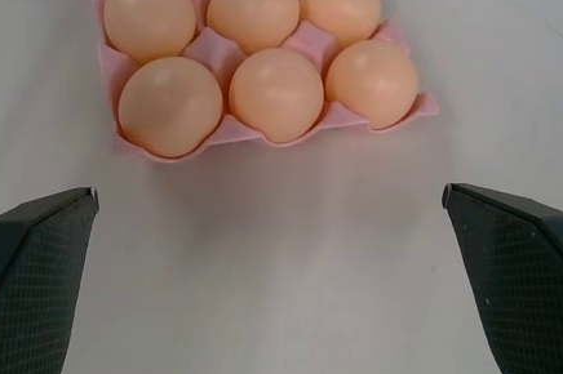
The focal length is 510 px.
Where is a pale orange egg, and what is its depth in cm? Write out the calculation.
Pixel: (171, 103)
Opposite edges: (147, 150), (195, 62)
Apparent size = √((195 − 147)² + (150 − 62)²) = 100 px
Physical size ≈ 3.7 cm
Depth = focal length × physical size / apparent size = 510 × 3.7 / 100 = 18.9 cm
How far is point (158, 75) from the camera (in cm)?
18.6
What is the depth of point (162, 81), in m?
0.185
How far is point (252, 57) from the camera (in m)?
0.200
